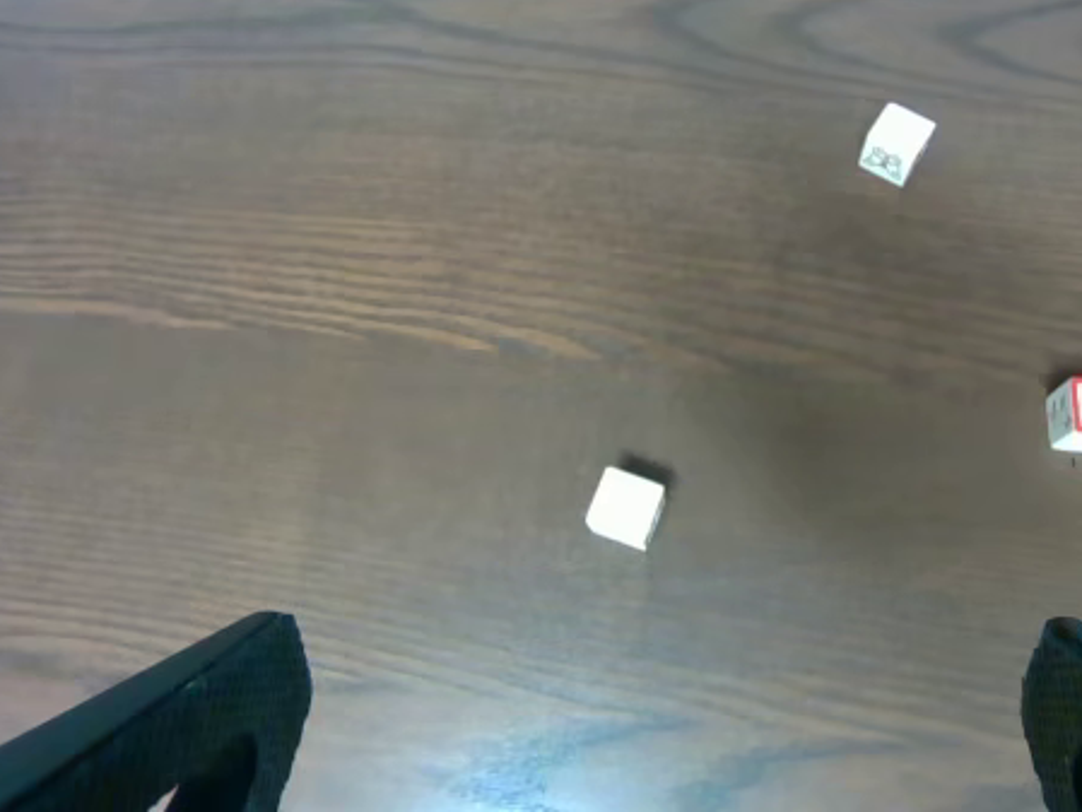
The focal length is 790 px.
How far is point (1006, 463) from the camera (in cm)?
41.2
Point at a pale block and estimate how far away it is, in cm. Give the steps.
Location: (630, 497)
Edges: (595, 497), (659, 520)
Span in pixels = √((659 − 595)² + (520 − 497)²) = 68 px
True span ≈ 3.3 cm
Depth = focal length × true span ÷ span in pixels = 790 × 3.3 ÷ 68 = 38.3 cm
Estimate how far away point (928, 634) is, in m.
0.385
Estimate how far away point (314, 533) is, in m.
0.415
